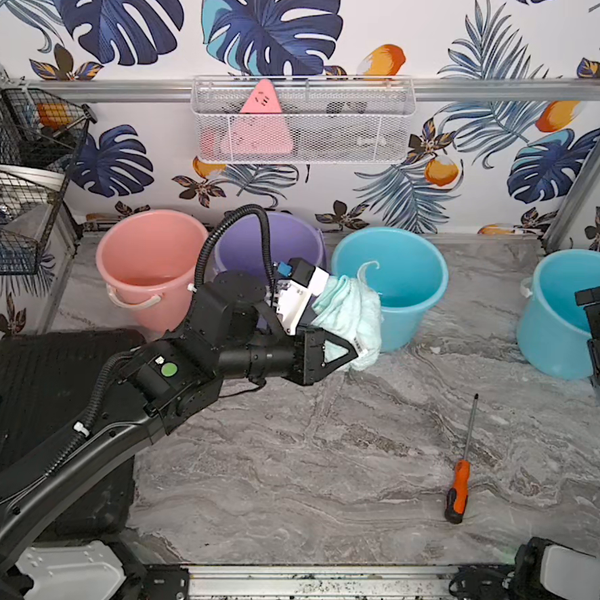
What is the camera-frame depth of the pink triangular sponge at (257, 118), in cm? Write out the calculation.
Edge pixels: (257, 80), (257, 156)
Physical size ≈ 13.1 cm
Size in pixels = 156 - 80 = 76 px
Focal length ≈ 510 px
Depth = focal length * physical size / size in pixels = 510 * 13.1 / 76 = 87.9 cm
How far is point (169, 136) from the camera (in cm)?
104.7
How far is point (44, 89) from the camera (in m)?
0.94
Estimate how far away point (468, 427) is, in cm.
93.5
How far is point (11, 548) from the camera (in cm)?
38.6
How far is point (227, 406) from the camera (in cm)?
96.2
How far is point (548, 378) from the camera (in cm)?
99.9
